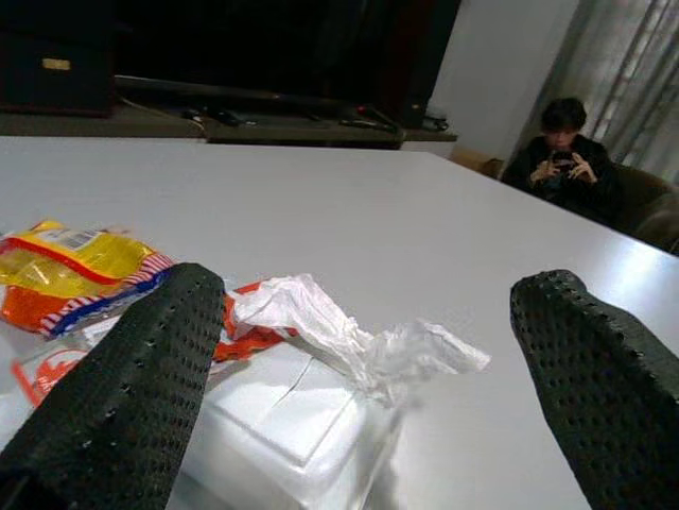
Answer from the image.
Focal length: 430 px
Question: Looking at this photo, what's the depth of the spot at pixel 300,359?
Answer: That's 23.7cm.

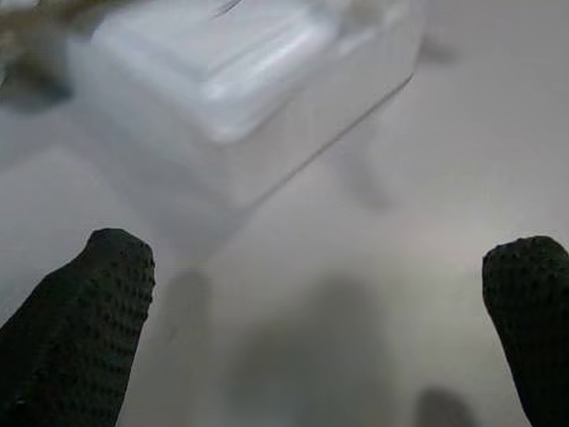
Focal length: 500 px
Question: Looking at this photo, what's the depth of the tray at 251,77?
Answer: That's 14.9cm.

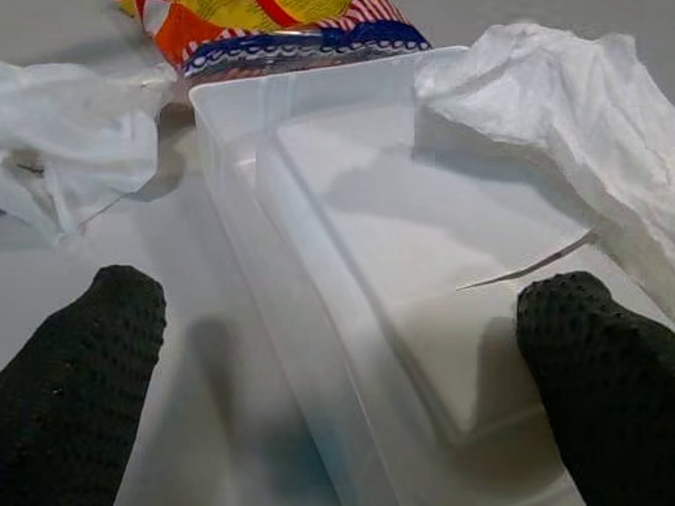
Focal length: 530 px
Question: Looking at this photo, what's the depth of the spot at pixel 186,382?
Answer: That's 12.1cm.

